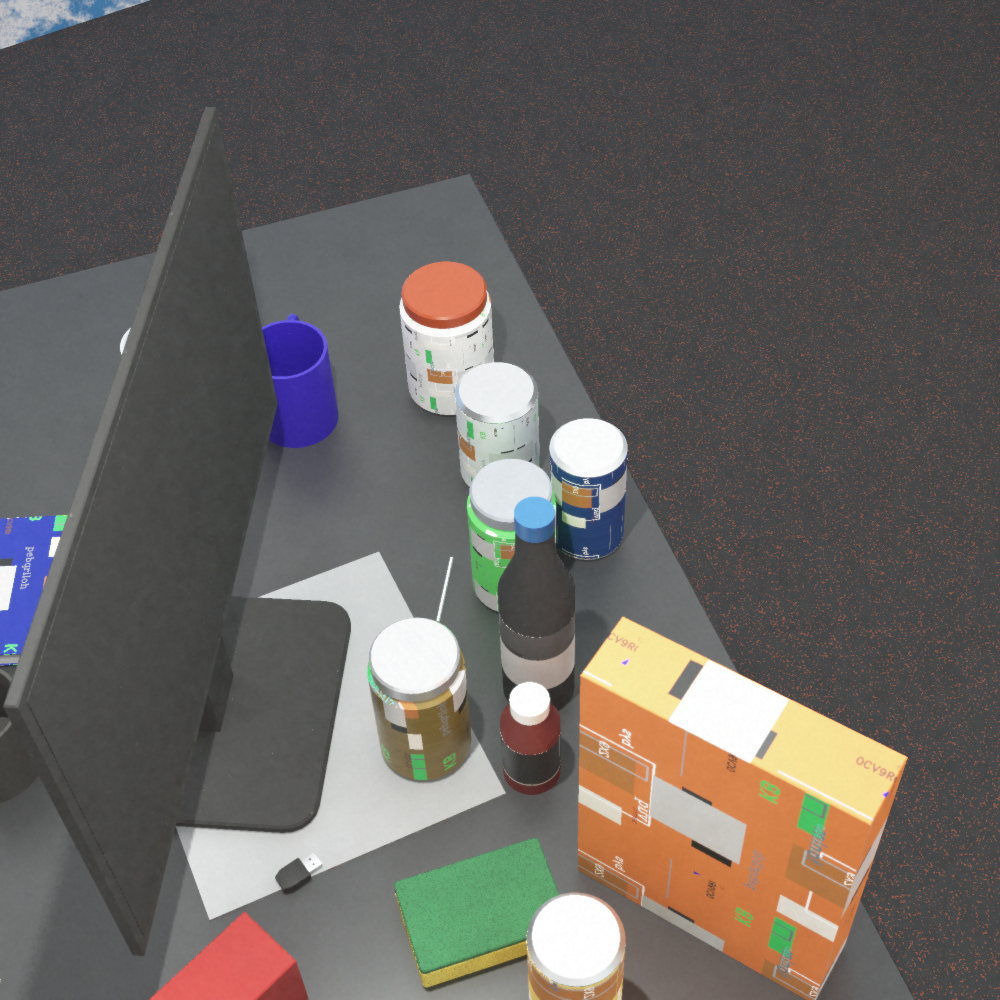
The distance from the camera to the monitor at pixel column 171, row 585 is 107.8 cm.
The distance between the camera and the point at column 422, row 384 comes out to 147.4 cm.
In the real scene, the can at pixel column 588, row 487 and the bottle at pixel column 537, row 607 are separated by 16.7 cm, point to point.
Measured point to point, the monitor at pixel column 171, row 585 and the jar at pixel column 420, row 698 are 20.5 cm apart.
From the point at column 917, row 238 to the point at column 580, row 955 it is 230.9 cm.
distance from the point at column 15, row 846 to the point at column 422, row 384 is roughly 55.1 cm
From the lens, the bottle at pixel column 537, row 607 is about 117.2 cm away.
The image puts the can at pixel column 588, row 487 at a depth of 130.4 cm.
